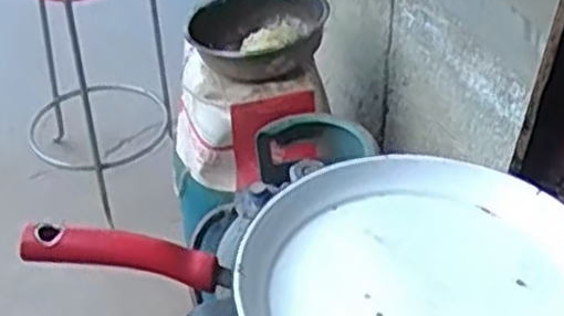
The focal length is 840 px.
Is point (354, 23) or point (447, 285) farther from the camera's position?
point (354, 23)

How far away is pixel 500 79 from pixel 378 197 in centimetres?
39.3

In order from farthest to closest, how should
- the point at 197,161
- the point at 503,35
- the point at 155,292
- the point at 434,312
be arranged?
the point at 155,292 > the point at 197,161 > the point at 503,35 > the point at 434,312

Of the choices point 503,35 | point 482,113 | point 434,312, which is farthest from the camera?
point 482,113

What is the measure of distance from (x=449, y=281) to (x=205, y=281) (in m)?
0.203

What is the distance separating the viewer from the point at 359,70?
150.5 centimetres

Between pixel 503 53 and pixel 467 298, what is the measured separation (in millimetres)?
443

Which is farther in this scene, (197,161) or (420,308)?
(197,161)

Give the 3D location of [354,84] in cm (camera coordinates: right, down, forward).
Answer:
(13.2, -13.4, 152.7)

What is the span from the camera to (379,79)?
144.3 cm

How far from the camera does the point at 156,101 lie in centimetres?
205.9

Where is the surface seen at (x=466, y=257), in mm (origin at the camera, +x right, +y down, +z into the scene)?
(158, 86, 717)

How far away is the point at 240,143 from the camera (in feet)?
4.311

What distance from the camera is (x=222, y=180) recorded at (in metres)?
1.374

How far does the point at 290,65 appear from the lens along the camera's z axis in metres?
1.281

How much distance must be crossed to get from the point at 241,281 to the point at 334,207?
0.133m

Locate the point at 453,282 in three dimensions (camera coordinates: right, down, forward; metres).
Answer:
(0.143, 0.104, 0.697)

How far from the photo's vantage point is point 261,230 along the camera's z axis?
71.3 centimetres

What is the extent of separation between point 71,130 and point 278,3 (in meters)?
0.913

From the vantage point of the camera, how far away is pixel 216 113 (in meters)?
1.311

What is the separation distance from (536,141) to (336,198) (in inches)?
9.78

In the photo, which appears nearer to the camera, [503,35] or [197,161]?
[503,35]

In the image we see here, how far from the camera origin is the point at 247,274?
677mm
